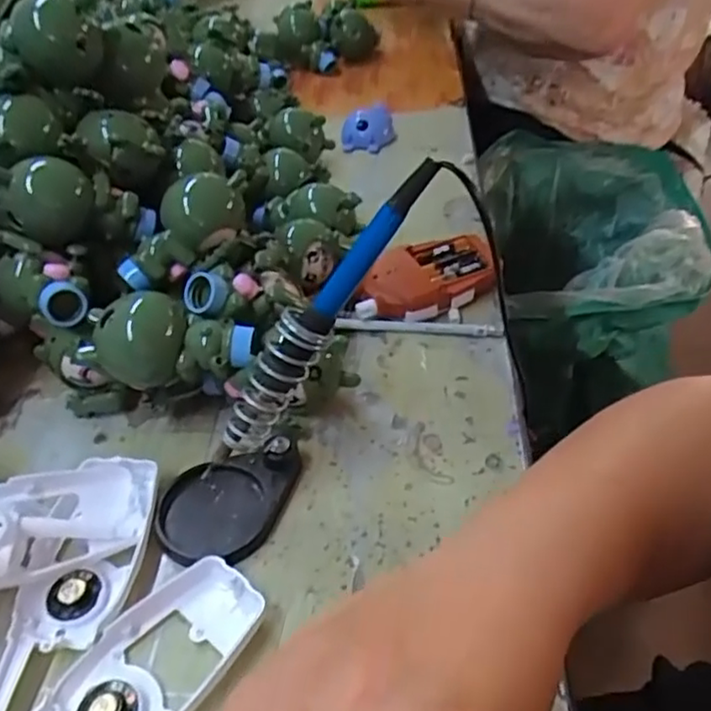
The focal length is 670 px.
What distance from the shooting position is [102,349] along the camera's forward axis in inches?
15.72

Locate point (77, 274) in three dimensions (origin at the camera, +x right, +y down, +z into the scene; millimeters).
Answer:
(-184, -54, 442)

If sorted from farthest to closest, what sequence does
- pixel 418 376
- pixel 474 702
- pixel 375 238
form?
pixel 418 376 > pixel 375 238 > pixel 474 702

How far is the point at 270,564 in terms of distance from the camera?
1.207 feet

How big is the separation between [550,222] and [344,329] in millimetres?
635

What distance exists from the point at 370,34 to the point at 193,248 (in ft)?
2.18

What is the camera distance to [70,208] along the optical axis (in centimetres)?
43.9

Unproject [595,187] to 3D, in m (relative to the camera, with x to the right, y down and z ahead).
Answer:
(0.368, -0.257, 1.021)

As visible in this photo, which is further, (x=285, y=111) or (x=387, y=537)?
(x=285, y=111)

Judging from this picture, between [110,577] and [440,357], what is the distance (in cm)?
26.2

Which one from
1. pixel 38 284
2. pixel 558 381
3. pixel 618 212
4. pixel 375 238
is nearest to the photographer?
pixel 375 238

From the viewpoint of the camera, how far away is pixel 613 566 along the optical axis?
0.23m

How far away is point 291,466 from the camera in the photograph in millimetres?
405

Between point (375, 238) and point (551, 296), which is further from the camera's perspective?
point (551, 296)

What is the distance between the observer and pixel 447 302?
0.51 m

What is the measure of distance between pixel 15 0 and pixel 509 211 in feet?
2.30

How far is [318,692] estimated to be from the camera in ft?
0.56

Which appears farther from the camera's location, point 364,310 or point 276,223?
point 276,223

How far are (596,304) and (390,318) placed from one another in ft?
1.25

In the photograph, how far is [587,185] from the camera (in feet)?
3.34

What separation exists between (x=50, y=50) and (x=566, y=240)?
2.692ft

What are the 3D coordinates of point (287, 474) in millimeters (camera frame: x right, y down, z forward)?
(-41, 72, 405)

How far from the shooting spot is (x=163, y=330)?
416mm
